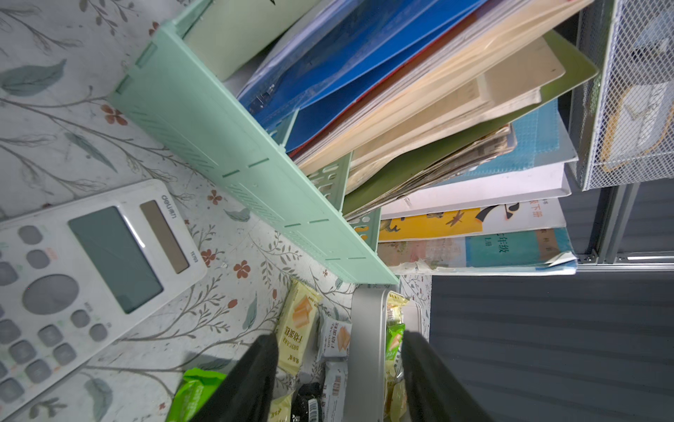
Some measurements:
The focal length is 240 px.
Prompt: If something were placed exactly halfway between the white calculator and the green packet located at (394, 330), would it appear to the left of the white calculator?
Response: no

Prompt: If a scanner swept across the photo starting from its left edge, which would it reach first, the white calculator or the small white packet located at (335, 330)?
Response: the white calculator

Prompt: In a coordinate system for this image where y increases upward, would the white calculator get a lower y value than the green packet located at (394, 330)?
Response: no

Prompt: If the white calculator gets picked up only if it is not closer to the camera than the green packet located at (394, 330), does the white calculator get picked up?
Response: no

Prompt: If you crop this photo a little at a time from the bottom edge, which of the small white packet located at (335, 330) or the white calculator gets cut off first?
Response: the small white packet

